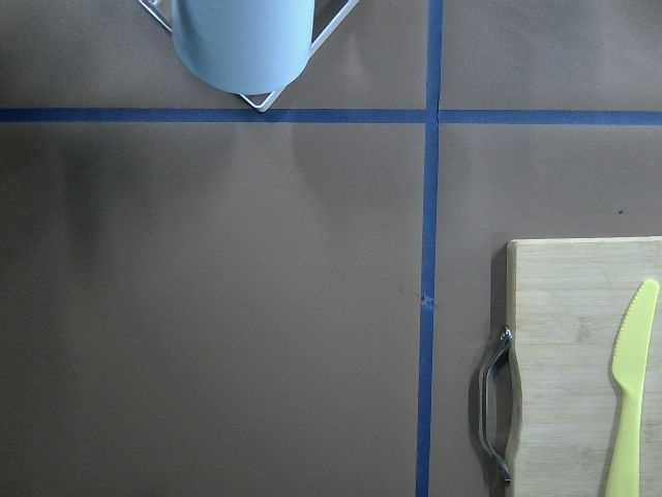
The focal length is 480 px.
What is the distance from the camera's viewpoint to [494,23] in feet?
1.090

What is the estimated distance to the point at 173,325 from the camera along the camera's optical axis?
34.7 cm

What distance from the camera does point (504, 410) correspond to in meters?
0.345

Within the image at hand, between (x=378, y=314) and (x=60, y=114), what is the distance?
267 mm

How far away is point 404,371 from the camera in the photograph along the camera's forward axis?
346 millimetres

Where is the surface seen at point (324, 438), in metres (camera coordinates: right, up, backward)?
(-0.005, -0.136, -0.350)

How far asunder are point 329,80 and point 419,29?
0.071 m

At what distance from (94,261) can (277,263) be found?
13.2 centimetres

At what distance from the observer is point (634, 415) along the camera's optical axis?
12.88 inches

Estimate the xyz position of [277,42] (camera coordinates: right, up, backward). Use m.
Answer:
(-0.025, 0.098, -0.226)

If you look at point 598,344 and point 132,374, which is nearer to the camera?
point 598,344

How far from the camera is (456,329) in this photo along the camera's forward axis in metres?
0.344

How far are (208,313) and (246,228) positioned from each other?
6.7 centimetres

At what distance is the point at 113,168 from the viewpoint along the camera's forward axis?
0.342 meters

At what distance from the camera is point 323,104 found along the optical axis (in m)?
0.338

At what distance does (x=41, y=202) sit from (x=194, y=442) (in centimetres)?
20.5

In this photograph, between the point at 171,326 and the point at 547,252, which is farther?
the point at 171,326

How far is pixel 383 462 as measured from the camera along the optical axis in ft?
1.149

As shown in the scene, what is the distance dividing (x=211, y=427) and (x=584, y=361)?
0.873ft

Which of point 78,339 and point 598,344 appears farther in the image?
point 78,339

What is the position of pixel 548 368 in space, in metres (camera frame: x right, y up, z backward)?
(0.149, -0.080, -0.329)
